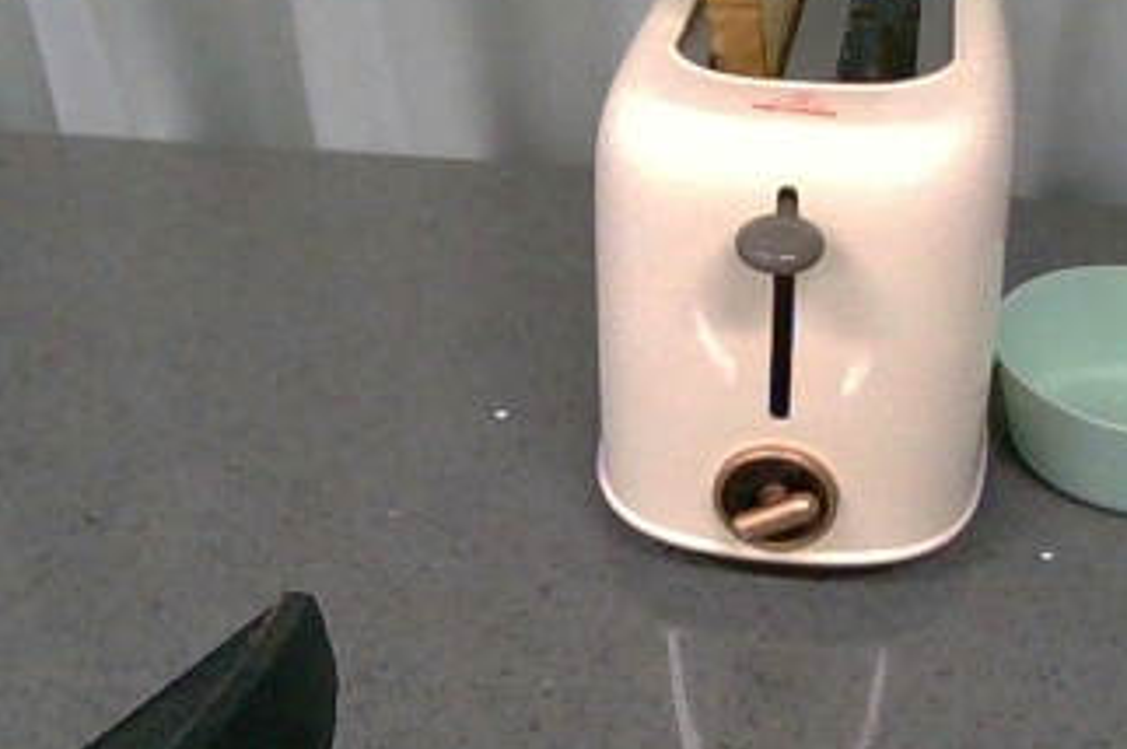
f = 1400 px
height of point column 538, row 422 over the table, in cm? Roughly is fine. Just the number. 0
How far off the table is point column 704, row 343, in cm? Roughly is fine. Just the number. 10
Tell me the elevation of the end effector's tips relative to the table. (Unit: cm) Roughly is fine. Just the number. 24
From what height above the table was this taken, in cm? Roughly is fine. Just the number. 31
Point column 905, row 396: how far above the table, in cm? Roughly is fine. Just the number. 8
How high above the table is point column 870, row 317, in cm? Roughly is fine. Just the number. 11
